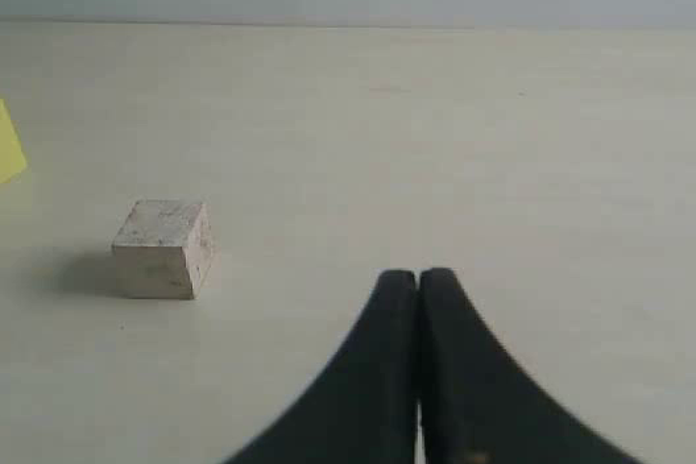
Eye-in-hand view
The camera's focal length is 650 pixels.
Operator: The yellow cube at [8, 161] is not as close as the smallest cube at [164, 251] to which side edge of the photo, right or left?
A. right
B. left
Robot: A
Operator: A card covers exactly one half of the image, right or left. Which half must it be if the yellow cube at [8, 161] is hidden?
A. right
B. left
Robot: B
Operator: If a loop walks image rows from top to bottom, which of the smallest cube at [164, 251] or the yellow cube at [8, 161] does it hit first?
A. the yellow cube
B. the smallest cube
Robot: A
